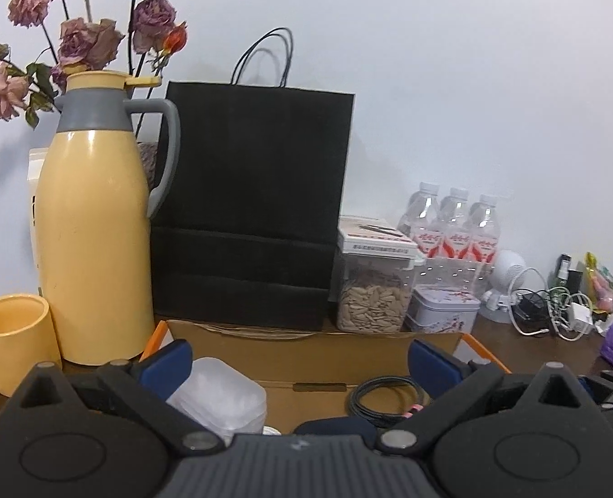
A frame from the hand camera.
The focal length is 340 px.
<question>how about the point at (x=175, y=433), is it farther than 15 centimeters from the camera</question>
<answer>No</answer>
